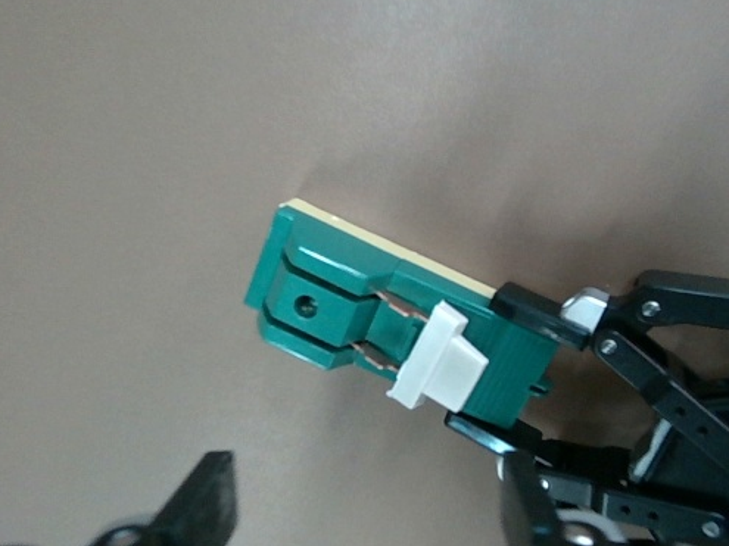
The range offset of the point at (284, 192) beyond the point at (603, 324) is 1.9 inches.
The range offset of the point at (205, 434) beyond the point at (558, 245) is 2.4 inches.
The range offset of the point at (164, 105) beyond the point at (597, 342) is 2.1 inches.
